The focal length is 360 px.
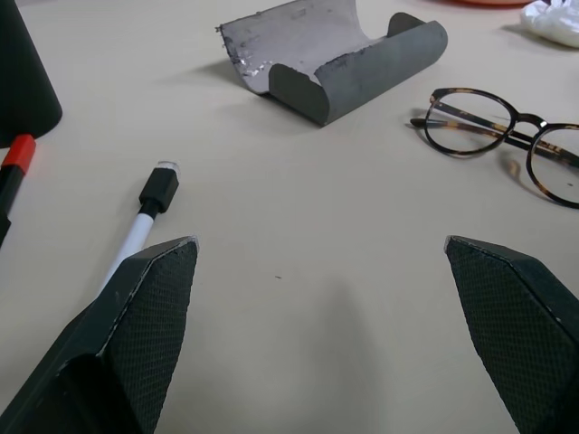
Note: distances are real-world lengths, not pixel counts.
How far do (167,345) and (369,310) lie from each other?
0.090 metres

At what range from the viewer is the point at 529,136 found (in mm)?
237

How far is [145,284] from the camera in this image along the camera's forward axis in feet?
0.226

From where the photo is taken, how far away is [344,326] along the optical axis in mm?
140

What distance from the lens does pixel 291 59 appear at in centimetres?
30.6

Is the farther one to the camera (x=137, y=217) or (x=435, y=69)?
(x=435, y=69)

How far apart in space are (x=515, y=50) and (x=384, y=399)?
365 mm

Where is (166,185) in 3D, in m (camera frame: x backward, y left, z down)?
(-0.182, 0.064, -0.017)

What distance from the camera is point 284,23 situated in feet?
0.962

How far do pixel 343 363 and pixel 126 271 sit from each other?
0.088 m

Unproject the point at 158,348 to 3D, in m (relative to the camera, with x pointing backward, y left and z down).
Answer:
(-0.072, 0.027, 0.027)

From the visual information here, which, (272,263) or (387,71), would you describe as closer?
(272,263)

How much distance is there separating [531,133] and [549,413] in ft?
0.758

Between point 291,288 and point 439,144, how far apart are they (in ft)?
0.464

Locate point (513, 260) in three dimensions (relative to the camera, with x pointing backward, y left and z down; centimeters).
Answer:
(-7.4, -4.6, 0.9)

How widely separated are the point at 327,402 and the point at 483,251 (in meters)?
0.072

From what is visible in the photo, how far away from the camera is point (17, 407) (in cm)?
5.1

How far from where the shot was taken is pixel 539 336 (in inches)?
2.49

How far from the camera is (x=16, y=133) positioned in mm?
227

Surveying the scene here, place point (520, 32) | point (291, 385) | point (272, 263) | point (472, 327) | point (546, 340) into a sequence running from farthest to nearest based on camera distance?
point (520, 32) → point (272, 263) → point (291, 385) → point (472, 327) → point (546, 340)

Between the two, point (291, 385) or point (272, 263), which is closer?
point (291, 385)

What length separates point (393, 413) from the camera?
113 mm

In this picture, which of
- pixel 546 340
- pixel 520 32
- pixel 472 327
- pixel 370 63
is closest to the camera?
pixel 546 340
